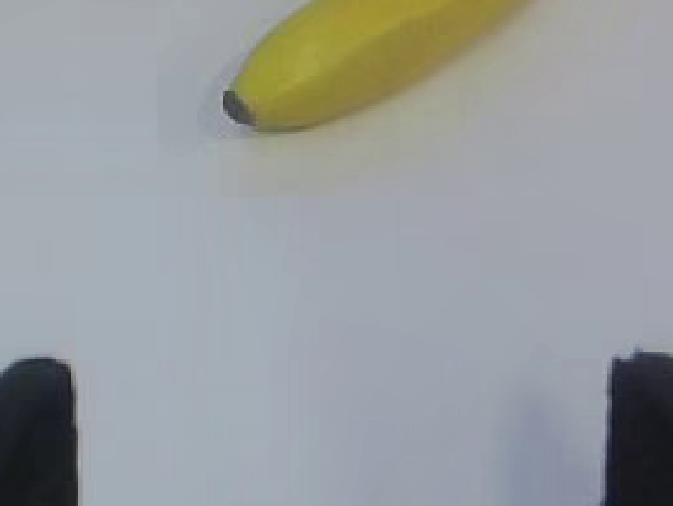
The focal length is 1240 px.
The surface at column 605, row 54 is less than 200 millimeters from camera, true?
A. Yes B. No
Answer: B. No
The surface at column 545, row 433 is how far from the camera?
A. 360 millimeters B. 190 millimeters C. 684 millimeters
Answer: A. 360 millimeters
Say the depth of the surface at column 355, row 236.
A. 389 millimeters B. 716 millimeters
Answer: A. 389 millimeters
